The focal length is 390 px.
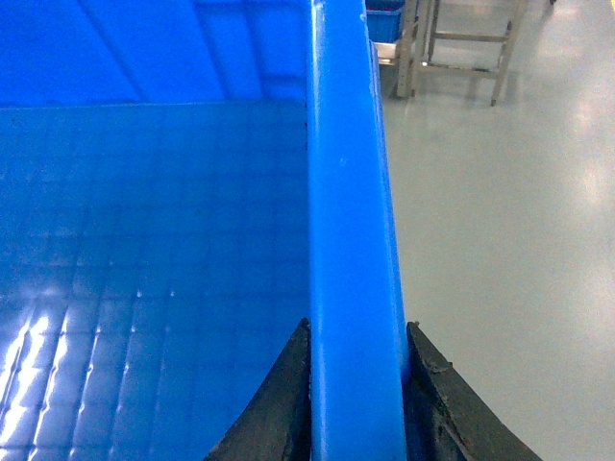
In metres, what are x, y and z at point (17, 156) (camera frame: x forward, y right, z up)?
(0.278, -0.217, 0.060)

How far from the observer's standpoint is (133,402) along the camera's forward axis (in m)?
0.210

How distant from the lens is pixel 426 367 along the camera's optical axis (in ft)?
0.245

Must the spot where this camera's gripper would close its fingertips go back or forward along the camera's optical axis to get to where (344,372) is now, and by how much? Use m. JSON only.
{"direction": "back", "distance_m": 0.031}

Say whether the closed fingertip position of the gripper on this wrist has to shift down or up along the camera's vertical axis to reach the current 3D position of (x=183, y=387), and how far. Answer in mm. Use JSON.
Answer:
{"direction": "down", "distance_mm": 59}

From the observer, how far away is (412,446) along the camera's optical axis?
7.8 cm

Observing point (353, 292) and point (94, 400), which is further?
point (94, 400)

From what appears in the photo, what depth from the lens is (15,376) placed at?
0.231 m

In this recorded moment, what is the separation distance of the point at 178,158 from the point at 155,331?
0.118 meters

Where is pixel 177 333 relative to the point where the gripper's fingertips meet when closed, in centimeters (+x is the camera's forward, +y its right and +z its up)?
(12.2, -8.9, -3.3)

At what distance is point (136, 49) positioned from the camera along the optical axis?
0.804 feet

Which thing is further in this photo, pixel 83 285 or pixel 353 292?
pixel 83 285

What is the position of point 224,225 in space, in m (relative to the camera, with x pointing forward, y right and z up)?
(0.248, -0.058, 0.008)

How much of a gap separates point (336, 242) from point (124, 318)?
0.197 meters

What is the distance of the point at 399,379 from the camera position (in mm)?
73

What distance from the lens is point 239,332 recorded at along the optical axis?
0.223 meters

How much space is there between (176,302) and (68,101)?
7.03 inches

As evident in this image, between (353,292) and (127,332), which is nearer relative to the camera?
(353,292)

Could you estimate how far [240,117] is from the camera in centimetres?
27.4

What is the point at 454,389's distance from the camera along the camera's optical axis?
0.232 ft

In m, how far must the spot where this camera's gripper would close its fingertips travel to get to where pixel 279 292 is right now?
0.135

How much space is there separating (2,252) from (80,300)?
0.223 ft

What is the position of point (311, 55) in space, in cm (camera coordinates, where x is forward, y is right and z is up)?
(9.7, -0.1, 4.7)

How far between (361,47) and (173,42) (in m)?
0.188

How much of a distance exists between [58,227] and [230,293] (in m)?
0.128
